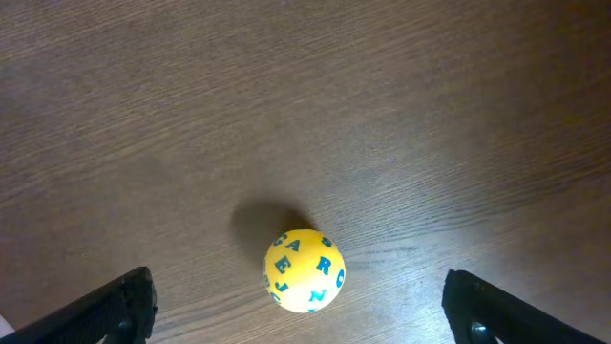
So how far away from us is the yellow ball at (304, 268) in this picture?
~22.7 centimeters

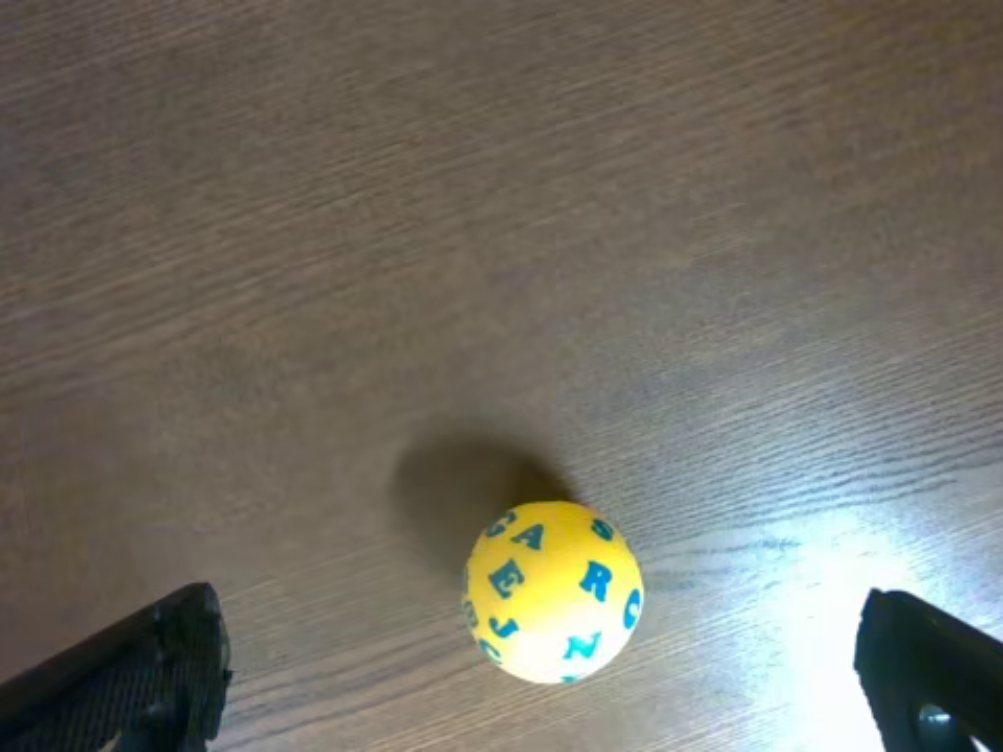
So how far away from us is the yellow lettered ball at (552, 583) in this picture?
~22.8 centimeters

